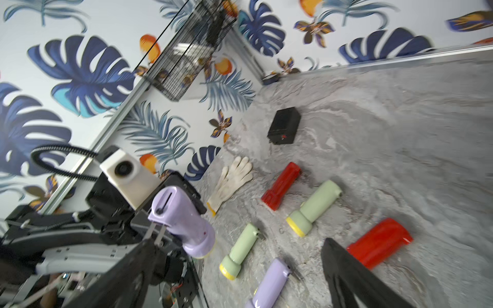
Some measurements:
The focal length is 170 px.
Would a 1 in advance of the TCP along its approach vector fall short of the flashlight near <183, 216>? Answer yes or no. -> yes
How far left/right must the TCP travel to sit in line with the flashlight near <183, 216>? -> left by 58 mm
